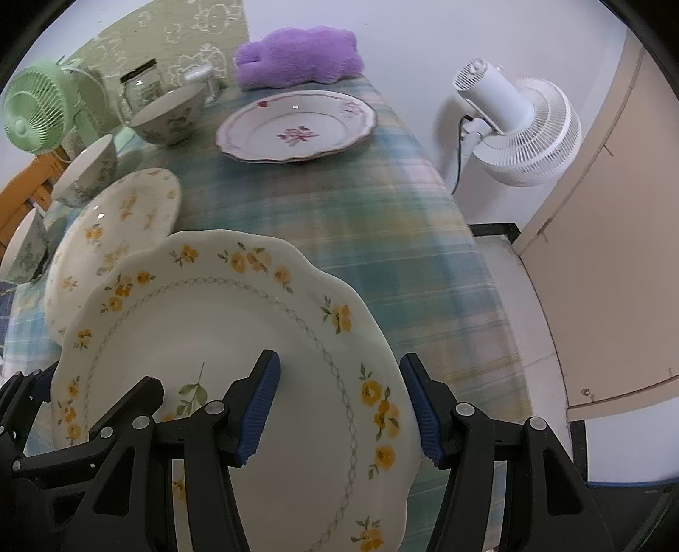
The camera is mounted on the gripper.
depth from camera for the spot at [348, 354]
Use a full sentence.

The z-distance from the camera to the spot at [348, 354] is 108 mm.

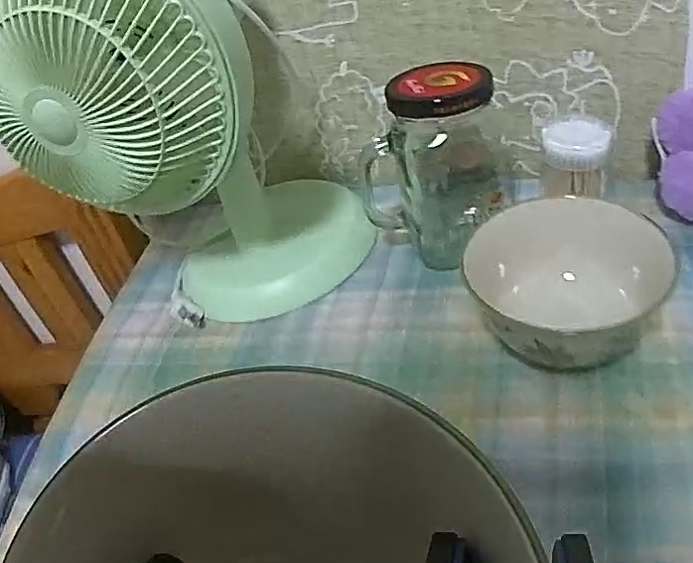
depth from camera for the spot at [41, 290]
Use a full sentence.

The z-distance from the camera to the spot at [41, 290] is 752 mm.

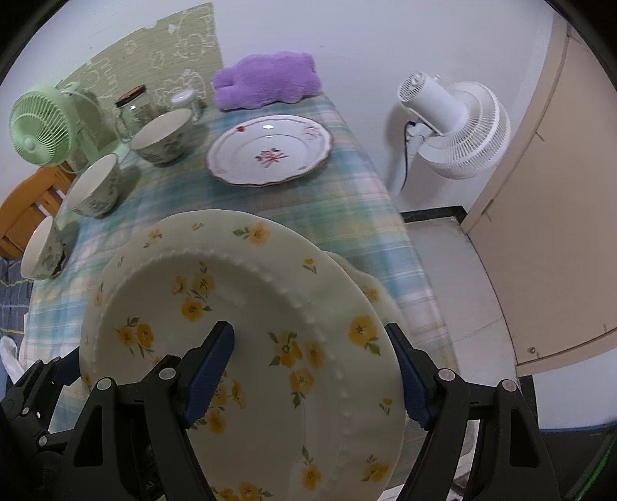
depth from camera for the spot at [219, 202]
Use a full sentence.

The z-distance from the camera to the spot at [219, 202] is 291 mm.

